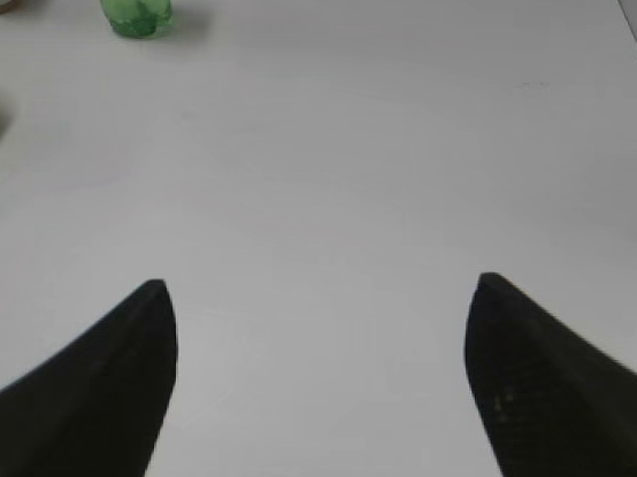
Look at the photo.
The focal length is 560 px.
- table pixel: x=397, y=146
